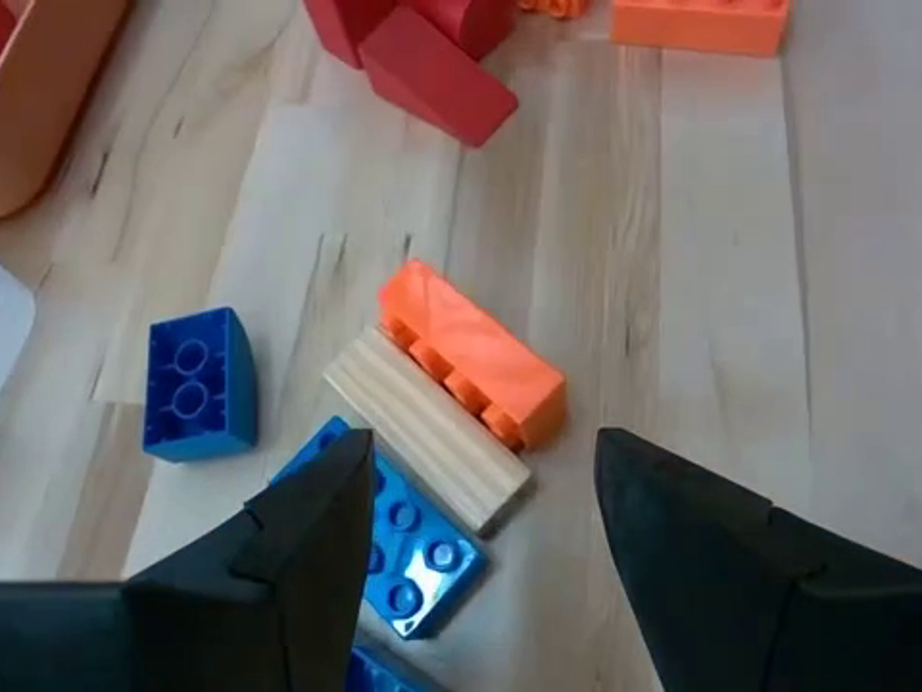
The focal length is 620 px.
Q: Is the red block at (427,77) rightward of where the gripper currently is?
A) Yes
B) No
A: B) No
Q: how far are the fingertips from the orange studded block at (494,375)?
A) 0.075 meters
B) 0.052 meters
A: A) 0.075 meters
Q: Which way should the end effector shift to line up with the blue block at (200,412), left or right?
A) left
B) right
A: A) left
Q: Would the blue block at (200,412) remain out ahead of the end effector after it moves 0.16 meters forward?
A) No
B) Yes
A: A) No
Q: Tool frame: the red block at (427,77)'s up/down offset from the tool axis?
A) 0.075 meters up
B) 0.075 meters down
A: A) 0.075 meters up
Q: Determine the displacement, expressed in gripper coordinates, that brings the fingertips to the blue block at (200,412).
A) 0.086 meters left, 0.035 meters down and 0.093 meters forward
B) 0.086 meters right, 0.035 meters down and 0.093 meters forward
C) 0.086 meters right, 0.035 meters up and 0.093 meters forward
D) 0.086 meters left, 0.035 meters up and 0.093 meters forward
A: A) 0.086 meters left, 0.035 meters down and 0.093 meters forward
